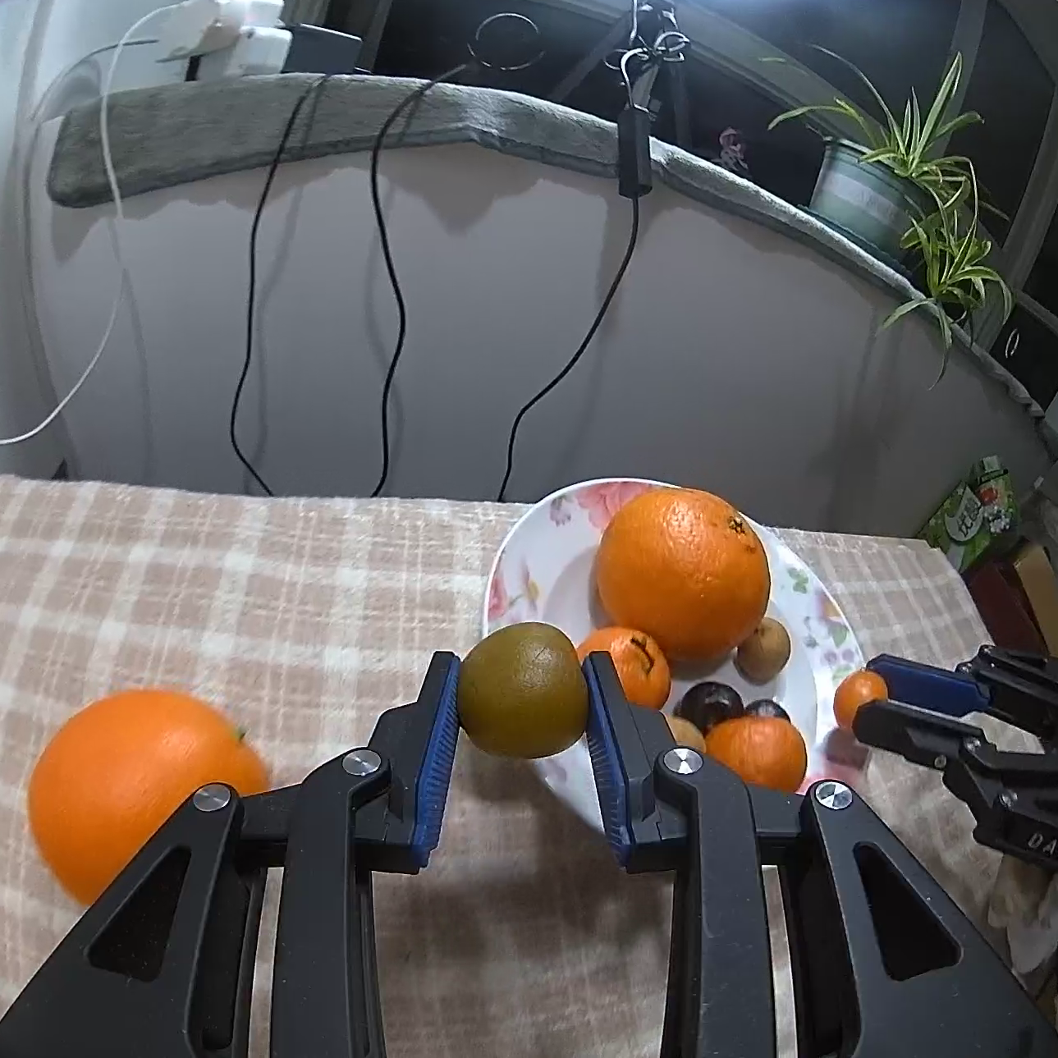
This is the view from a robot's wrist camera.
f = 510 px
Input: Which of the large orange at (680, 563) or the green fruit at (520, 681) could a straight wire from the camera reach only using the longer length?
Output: the large orange
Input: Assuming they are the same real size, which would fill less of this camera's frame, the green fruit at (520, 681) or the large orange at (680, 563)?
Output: the large orange
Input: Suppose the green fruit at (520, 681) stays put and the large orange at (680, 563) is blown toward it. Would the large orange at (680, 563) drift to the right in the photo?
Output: no
